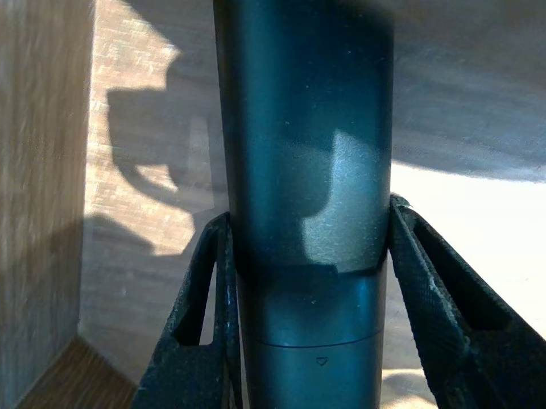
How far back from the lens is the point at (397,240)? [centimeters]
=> 10.1 centimeters
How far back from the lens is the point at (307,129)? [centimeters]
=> 9.1 centimeters
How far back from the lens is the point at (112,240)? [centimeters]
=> 13.2 centimeters
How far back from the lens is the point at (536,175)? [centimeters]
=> 11.9 centimeters
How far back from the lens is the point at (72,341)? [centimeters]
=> 14.1 centimeters
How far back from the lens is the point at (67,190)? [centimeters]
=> 11.6 centimeters
